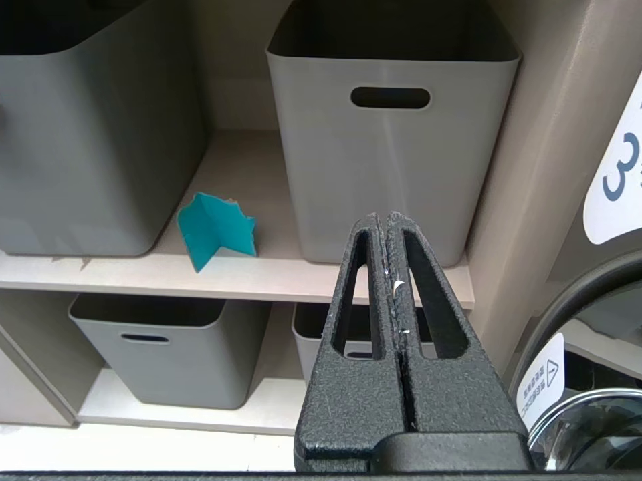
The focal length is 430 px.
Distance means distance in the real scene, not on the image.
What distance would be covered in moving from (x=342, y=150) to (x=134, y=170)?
29.4 centimetres

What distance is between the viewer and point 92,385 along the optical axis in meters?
0.95

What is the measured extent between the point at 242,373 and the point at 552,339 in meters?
0.65

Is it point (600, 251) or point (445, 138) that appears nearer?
point (600, 251)

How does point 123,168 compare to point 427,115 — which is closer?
point 427,115

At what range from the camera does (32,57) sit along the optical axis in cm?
45.0

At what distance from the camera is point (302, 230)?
23.25 inches

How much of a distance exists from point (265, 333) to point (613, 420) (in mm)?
836

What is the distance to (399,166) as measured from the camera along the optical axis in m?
0.49

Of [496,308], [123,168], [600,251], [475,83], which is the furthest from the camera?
[123,168]

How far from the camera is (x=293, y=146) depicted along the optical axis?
495 millimetres

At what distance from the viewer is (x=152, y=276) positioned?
636mm

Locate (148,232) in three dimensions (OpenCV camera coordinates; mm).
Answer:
(-248, -11, 652)

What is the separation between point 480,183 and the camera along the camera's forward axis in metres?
0.50

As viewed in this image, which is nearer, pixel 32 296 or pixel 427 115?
pixel 427 115

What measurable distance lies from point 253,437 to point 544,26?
857 mm

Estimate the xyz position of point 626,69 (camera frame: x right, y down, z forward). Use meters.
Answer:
(0.218, -0.122, 0.296)

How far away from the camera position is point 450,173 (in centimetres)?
49.0

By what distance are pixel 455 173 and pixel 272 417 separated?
64.0 centimetres

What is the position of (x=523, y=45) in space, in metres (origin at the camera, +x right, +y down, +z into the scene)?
(0.197, -0.190, 0.411)

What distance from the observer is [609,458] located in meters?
0.25

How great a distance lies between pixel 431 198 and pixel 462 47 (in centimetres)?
30.3

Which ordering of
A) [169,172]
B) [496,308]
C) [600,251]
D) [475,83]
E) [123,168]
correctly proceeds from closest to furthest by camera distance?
1. [600,251]
2. [475,83]
3. [496,308]
4. [123,168]
5. [169,172]
